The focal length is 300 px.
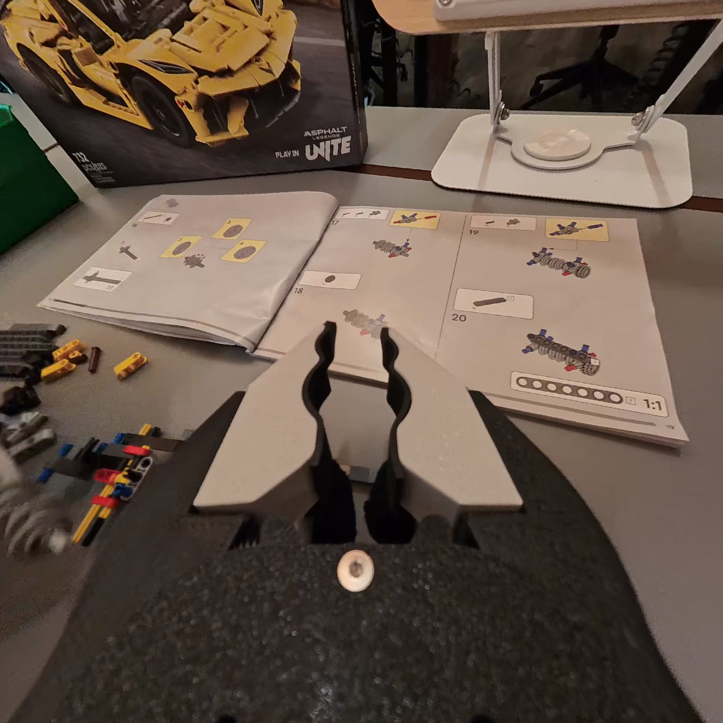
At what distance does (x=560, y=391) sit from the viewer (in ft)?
0.600

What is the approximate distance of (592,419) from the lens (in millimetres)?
171

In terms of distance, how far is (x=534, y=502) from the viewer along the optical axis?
0.063 metres

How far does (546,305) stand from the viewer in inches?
8.58

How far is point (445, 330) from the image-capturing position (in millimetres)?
219

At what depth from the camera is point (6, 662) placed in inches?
6.01

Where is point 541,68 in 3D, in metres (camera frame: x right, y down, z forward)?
(1.215, -1.981, 2.050)

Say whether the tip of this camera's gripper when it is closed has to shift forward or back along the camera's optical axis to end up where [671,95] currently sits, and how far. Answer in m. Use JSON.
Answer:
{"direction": "forward", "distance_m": 0.101}

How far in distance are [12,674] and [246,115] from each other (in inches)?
18.30

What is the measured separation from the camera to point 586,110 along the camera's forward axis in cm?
156.8

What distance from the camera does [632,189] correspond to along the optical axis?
0.271 meters

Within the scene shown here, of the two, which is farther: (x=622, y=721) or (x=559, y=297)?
(x=559, y=297)

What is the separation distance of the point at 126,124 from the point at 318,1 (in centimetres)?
25.9

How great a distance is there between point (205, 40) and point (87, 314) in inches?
11.14

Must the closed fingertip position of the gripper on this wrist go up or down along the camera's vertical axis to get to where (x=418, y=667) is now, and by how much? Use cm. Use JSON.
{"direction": "down", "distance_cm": 5.6}

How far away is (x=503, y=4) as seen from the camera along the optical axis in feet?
0.638

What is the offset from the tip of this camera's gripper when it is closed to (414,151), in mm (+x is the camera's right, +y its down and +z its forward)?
(65, -240, 216)

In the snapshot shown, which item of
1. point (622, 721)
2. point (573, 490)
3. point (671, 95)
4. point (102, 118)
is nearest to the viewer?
point (622, 721)

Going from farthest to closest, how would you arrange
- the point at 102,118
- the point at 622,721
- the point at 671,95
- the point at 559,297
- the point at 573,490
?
the point at 102,118 → the point at 671,95 → the point at 559,297 → the point at 573,490 → the point at 622,721

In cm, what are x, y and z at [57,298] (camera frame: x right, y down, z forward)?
(-30.6, -6.4, 30.5)

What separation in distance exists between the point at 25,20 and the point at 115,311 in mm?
301

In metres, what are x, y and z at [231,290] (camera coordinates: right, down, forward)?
(-0.110, -0.060, 0.255)

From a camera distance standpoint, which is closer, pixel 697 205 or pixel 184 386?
pixel 184 386

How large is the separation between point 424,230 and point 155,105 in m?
0.333

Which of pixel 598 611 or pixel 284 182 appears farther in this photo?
pixel 284 182

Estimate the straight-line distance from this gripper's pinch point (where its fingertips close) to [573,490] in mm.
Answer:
107

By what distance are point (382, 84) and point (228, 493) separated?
8.671 feet
